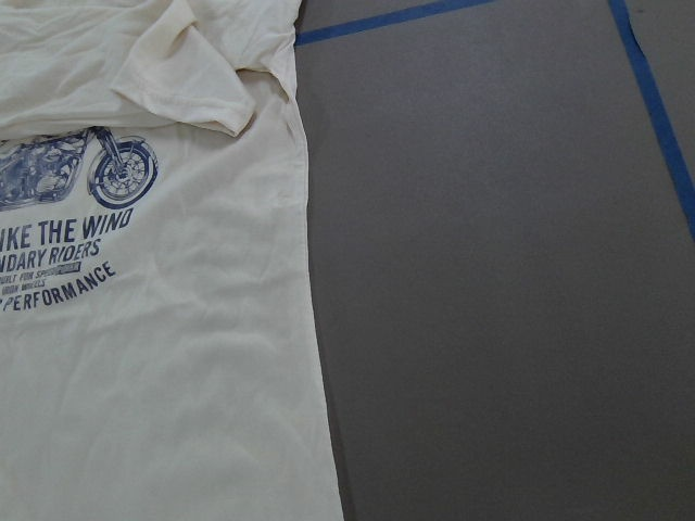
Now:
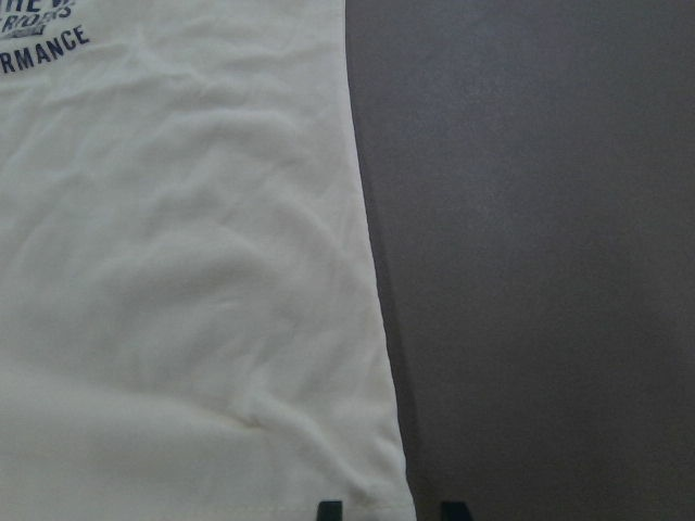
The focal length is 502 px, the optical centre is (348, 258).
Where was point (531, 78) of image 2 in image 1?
[450, 299]
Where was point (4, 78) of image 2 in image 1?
[57, 307]
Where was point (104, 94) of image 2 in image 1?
[132, 321]
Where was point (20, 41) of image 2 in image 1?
[64, 278]
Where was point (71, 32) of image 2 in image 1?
[101, 268]
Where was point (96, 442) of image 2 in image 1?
out of view
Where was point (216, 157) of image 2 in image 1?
[218, 377]
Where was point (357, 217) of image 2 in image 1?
[322, 427]
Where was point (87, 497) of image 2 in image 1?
out of view
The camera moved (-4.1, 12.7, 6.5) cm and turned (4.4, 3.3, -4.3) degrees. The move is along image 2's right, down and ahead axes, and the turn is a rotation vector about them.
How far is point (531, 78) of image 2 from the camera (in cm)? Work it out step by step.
Match in image 1: (450, 299)
Lens distortion: small
With the camera's turn undone = (450, 299) rotated by (-4.4, -3.3, 4.3) degrees = (416, 344)
Parallax in y = 344 - 78 = 266 px
Pixels from centre = 344 - 258 = 86 px
Depth = (focal length · move down - pixels from centre · move ahead) / parallax = (502 · 12.7 - 86 · 6.5) / 266 = (6375.4 - 559) / 266 = 5816.4 / 266 = 21.9 cm
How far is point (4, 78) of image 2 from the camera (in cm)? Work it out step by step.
Match in image 1: (57, 307)
Lens distortion: small
With the camera's turn undone = (57, 307) rotated by (-4.4, -3.3, 4.3) degrees = (10, 325)
Parallax in y = 325 - 78 = 247 px
Pixels from centre = 325 - 258 = 67 px
Depth = (focal length · move down - pixels from centre · move ahead) / parallax = (502 · 12.7 - 67 · 6.5) / 247 = (6375.4 - 435.5) / 247 = 5939.9 / 247 = 24.0 cm
